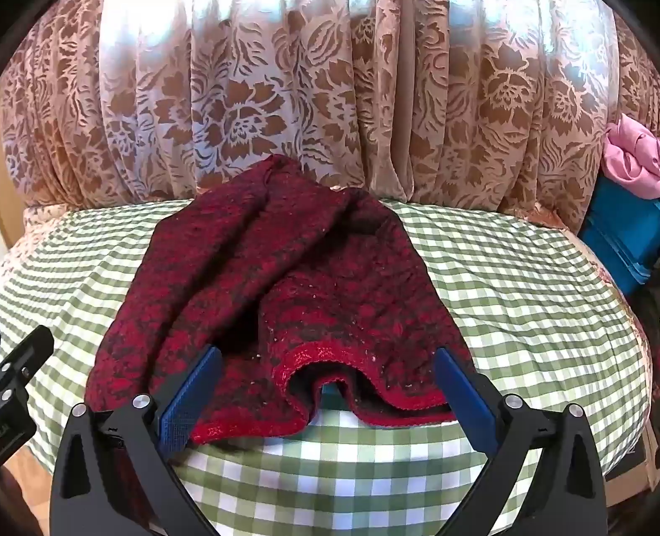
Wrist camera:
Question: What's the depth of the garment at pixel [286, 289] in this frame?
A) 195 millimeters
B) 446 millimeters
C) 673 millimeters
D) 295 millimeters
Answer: A

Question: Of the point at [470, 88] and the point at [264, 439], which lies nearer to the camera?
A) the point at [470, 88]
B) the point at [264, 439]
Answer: B

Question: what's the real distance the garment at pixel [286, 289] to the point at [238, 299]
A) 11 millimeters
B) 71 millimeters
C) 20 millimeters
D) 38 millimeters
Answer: D

